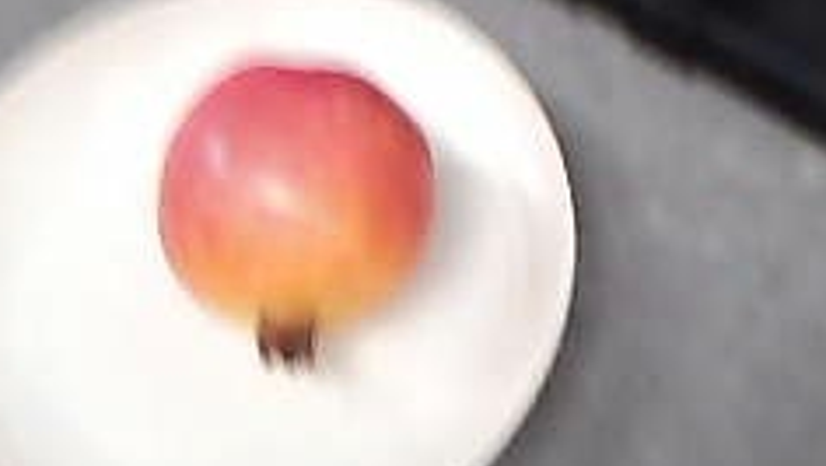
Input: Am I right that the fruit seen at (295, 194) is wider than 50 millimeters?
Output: yes
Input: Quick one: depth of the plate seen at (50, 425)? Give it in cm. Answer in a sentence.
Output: The depth of the plate seen at (50, 425) is 45.7 centimeters.
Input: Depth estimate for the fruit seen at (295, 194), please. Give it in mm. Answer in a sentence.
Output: Measured from the camera, the fruit seen at (295, 194) is 424 millimeters away.
